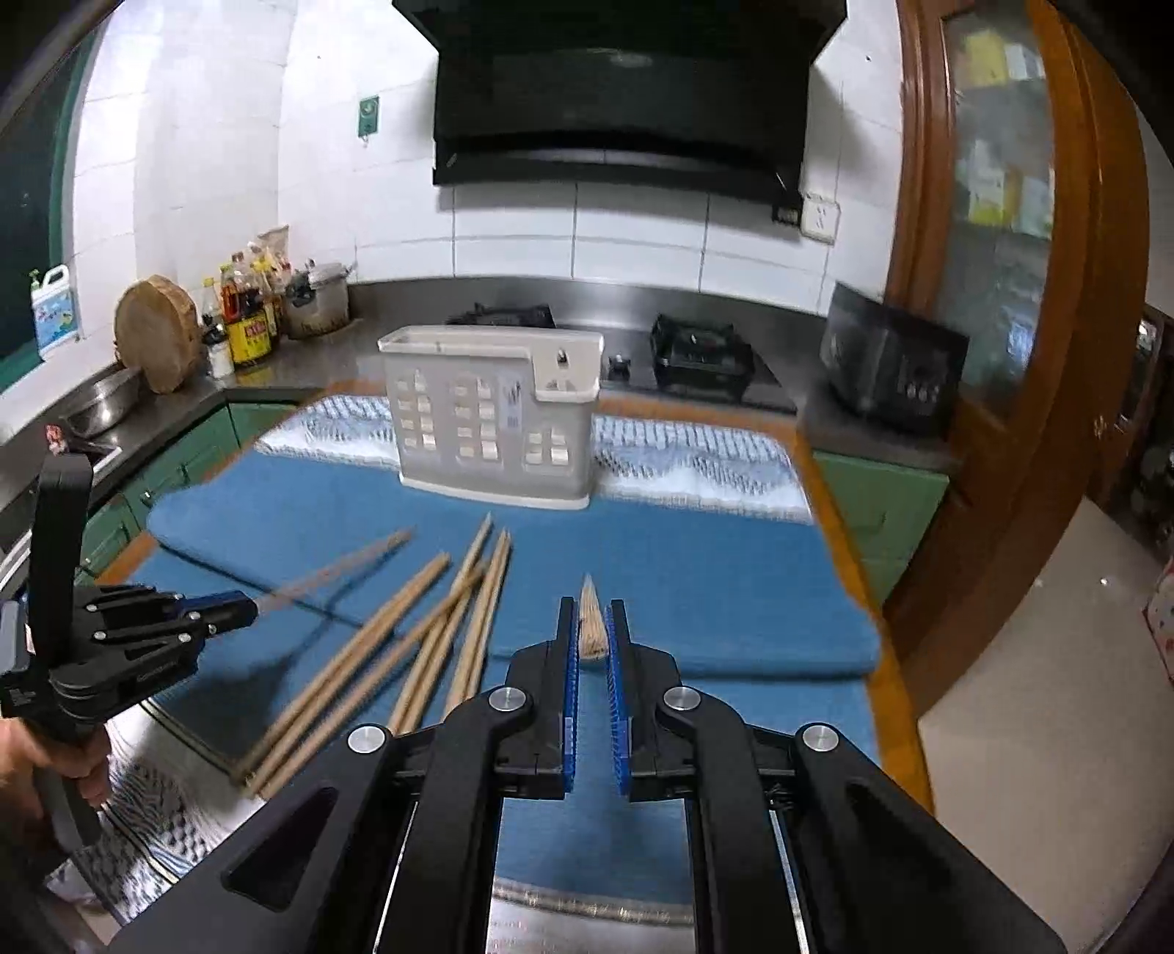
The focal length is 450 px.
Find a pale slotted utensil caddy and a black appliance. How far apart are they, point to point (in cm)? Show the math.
Pale slotted utensil caddy: pixel (491, 409), depth ≈ 36.0 cm
Black appliance: pixel (894, 365), depth ≈ 63.1 cm
Gap across the image ≈ 64.0 cm
Depth gap = 63.1 − 36.0 = 27.1 cm
Total distance = √(gap across the image² + depth gap²) = √(64.0² + 27.1²) = 69.5 cm
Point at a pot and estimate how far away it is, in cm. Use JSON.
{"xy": [315, 299], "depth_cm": 94.5}
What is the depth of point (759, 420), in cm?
65.4
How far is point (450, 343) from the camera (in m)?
0.396
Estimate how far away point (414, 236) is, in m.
1.027
